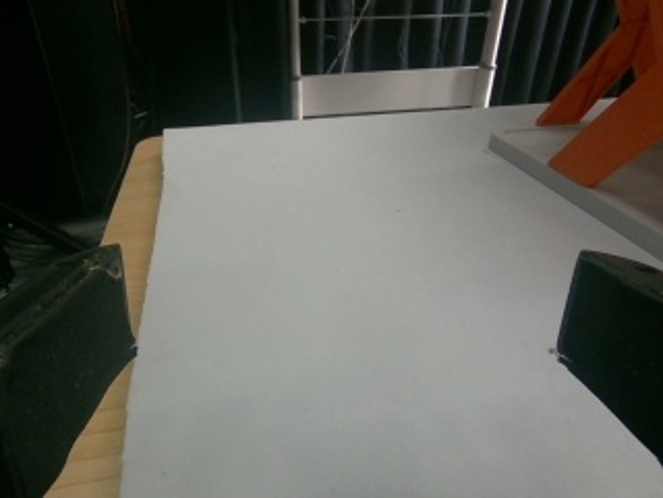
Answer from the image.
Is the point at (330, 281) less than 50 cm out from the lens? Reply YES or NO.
YES
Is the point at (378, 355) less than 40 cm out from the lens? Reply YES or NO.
YES
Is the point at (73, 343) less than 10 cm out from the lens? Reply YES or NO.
YES
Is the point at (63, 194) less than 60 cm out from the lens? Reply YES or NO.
NO
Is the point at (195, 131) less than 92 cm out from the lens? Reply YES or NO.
YES
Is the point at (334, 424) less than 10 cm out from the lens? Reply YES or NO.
NO
